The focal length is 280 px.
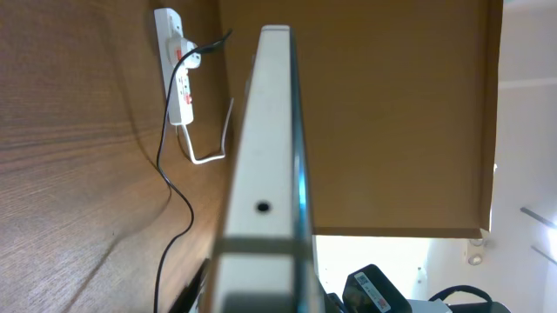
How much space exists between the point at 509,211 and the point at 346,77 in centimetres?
243.1

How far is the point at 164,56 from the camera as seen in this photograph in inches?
19.78

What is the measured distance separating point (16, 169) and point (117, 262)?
0.17 metres

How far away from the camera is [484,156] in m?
0.87

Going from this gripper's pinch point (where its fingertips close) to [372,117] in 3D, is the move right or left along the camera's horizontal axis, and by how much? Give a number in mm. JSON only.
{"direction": "right", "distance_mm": 295}

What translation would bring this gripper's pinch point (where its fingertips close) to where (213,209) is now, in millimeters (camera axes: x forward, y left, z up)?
(627, 166, -99)

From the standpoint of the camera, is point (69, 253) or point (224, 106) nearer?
point (69, 253)

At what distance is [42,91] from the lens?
27.9 centimetres

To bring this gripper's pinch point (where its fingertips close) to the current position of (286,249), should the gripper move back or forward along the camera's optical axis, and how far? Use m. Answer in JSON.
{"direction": "back", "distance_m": 0.035}

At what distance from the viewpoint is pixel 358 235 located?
3.163 feet

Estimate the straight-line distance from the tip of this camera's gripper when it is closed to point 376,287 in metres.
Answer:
0.14

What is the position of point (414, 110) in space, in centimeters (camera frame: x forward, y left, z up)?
(87.5, -42.2, 14.4)

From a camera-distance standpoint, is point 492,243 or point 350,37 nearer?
point 350,37

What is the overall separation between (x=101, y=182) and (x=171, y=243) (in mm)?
204

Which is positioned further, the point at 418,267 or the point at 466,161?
the point at 418,267

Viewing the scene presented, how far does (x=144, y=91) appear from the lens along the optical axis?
1.478ft

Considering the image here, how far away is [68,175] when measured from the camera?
30.1 centimetres

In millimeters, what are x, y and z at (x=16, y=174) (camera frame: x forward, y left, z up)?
(250, 235, -15)

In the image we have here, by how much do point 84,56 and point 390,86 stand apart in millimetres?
792

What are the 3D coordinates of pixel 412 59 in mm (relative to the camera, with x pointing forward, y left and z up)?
(848, -404, 295)

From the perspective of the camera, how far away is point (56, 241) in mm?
283

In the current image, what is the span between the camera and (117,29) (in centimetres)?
39.5

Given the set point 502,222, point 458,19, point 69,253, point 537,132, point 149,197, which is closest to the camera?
point 69,253

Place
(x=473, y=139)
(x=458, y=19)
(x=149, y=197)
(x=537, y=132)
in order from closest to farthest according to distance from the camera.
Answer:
(x=149, y=197) < (x=458, y=19) < (x=473, y=139) < (x=537, y=132)

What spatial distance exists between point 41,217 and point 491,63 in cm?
107.1

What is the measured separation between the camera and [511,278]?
99.44 inches

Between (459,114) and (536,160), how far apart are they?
6.843ft
